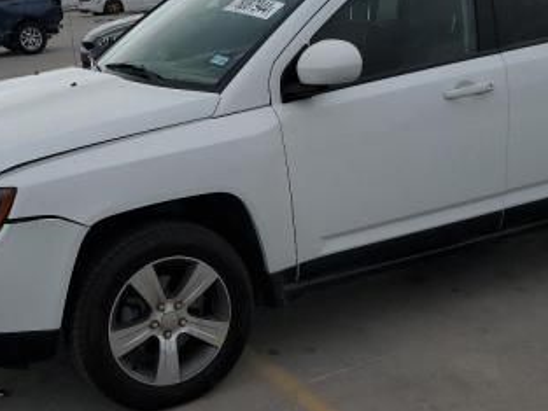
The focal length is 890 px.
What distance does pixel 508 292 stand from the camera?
15.3ft

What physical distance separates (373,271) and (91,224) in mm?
1344

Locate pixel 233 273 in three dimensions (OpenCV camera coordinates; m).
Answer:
(-0.16, 0.28, 3.60)

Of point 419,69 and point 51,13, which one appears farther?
point 51,13

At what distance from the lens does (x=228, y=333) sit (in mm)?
3660

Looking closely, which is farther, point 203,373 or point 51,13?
point 51,13

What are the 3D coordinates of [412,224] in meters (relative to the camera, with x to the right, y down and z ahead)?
(0.62, 0.09, 4.02)

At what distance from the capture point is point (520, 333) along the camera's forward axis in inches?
165

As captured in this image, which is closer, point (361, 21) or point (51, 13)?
point (361, 21)

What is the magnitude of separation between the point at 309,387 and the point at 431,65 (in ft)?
4.97

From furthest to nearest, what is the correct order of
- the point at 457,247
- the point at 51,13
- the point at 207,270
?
the point at 51,13 > the point at 457,247 > the point at 207,270

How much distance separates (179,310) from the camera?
3.54 metres

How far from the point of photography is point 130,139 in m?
3.36

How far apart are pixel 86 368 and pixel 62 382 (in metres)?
0.61

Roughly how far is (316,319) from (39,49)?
16.8 metres

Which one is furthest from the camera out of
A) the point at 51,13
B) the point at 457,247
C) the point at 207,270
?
the point at 51,13

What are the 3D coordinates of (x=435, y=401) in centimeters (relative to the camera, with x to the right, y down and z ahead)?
(65, 79, 361)

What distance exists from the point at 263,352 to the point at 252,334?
215 millimetres

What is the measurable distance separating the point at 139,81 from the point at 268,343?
4.49 ft

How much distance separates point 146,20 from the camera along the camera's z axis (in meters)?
4.85

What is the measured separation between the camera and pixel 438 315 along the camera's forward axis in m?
4.44

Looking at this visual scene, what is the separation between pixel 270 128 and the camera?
358 cm

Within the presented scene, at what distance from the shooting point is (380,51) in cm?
392
